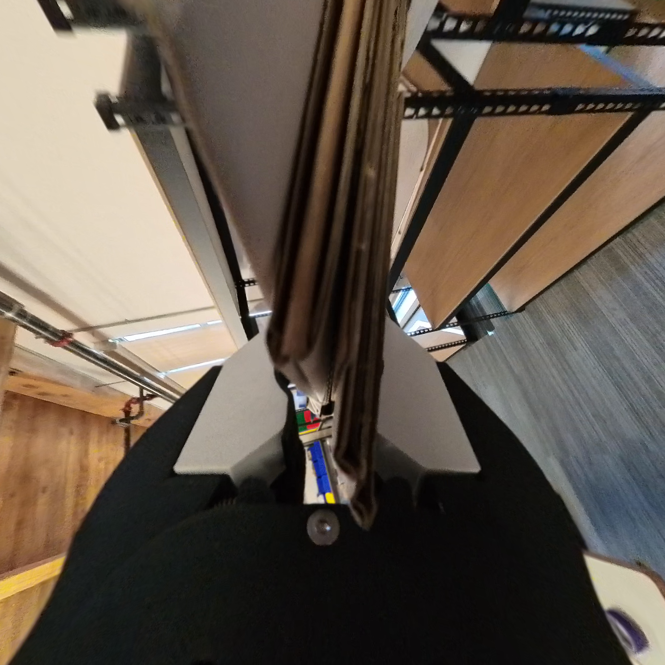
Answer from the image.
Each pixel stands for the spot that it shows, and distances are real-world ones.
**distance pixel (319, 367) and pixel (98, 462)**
3680 millimeters

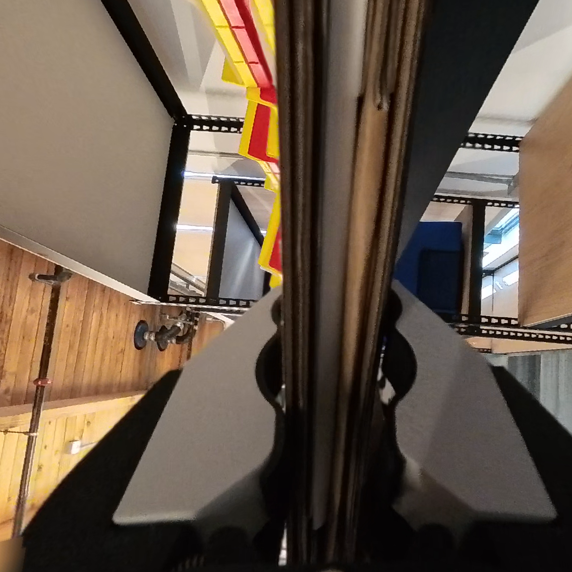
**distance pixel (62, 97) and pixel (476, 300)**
1506 millimeters

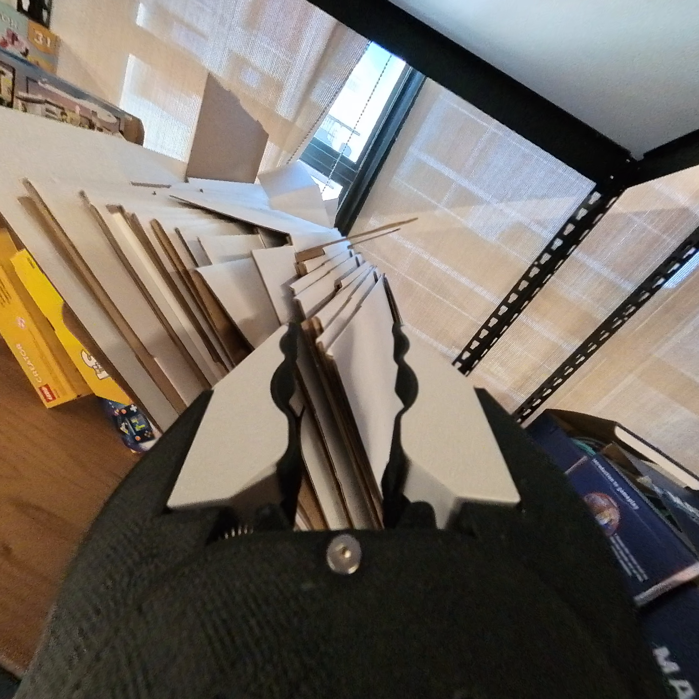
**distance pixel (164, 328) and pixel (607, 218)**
720 millimeters

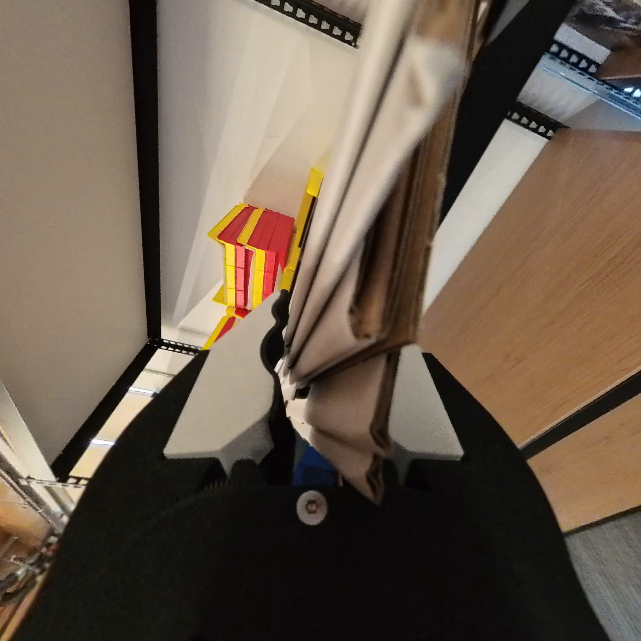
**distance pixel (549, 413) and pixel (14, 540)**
5180 millimeters

